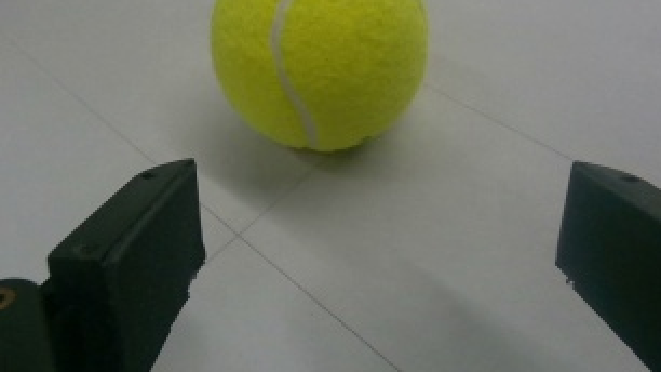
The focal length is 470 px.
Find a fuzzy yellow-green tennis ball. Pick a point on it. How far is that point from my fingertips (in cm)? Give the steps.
Where the fingertips would meet: pixel (372, 200), depth ≈ 11.2 cm
Fuzzy yellow-green tennis ball: pixel (318, 14), depth ≈ 11.6 cm
Ahead = object depth - fingertip depth = 11.6 - 11.2 = 0.4 cm
Right of the fingertips ≈ -1.3 cm
Down from the fingertips ≈ -4.6 cm
Straight-line distance = √(ahead² + right² + down²) = √(0.4² + (-1.3)² + (-4.6)²) = 4.8 cm
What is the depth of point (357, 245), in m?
0.139
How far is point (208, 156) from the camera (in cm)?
16.2
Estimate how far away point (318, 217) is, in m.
0.145
